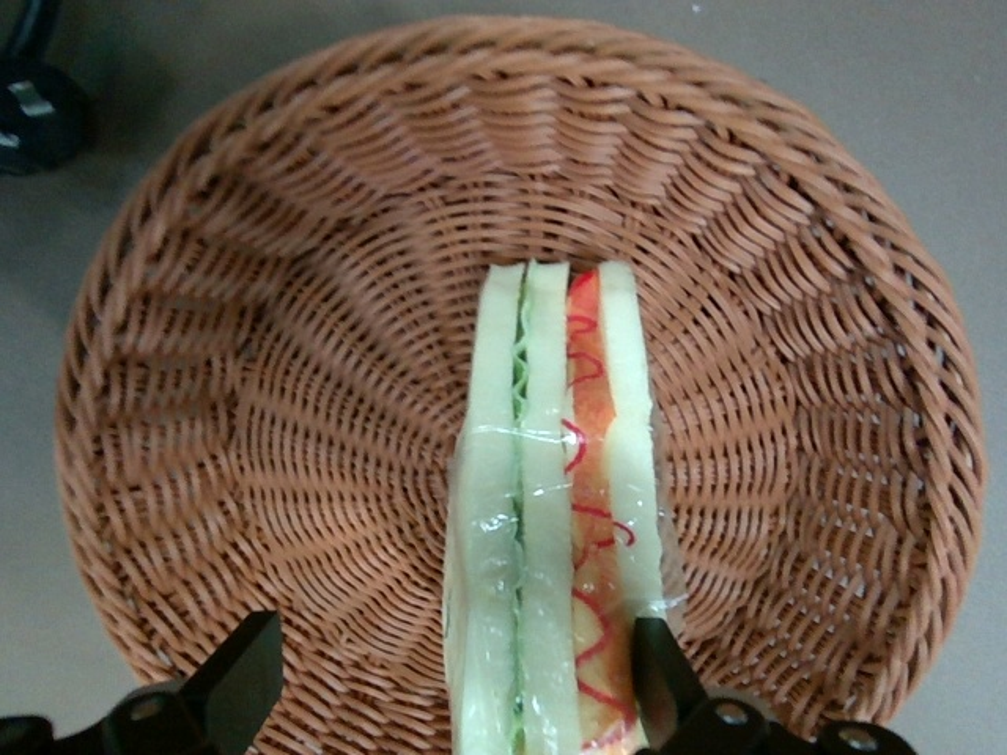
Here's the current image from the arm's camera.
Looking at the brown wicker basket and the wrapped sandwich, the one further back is the brown wicker basket.
